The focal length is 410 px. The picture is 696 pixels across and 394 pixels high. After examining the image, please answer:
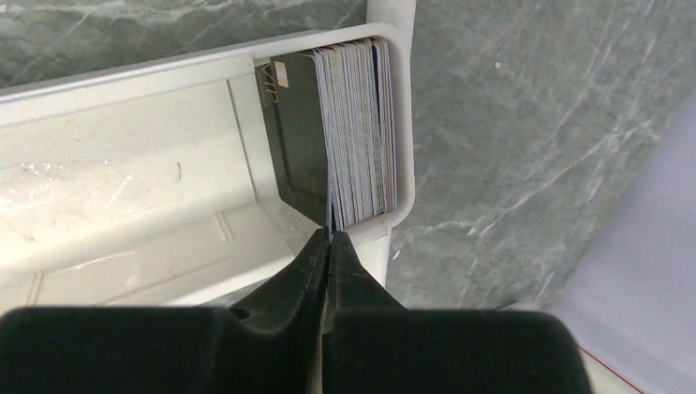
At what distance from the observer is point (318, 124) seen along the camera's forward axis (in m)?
0.17

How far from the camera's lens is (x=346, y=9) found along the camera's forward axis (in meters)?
0.21

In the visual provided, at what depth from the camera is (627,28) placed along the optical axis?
1.081ft

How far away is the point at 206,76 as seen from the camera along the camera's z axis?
0.19m

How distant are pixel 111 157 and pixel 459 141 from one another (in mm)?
219

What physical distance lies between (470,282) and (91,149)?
311mm

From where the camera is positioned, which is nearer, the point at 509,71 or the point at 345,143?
the point at 345,143

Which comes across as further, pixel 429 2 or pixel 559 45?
pixel 559 45

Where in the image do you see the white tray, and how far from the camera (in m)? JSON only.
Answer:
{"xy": [81, 152], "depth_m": 0.185}

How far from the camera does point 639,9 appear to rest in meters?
0.33

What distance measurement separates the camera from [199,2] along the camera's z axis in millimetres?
182

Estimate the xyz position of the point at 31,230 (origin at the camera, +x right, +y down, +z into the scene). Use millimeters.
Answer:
(-146, 15, 185)

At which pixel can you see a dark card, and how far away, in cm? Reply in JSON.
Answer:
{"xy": [298, 147], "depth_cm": 19.5}

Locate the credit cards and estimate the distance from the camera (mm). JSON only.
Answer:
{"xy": [359, 133], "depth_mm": 181}

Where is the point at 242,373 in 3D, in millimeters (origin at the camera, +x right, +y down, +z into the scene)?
(-11, 18, 41)

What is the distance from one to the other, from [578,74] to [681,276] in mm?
265

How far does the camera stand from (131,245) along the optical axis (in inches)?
7.94

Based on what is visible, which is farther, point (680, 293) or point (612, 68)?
point (680, 293)

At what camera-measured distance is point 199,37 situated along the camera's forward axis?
0.19 metres

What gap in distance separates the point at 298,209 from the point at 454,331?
19.1 cm
